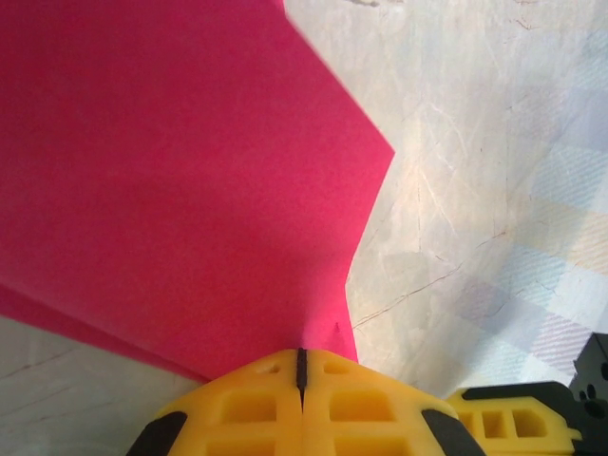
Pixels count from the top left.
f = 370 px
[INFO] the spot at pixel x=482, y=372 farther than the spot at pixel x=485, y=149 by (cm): 8.9
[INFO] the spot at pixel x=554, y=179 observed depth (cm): 18.1
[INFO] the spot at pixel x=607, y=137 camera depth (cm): 21.8
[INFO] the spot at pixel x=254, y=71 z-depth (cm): 6.0
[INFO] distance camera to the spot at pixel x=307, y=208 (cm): 7.8
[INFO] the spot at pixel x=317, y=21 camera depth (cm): 6.6
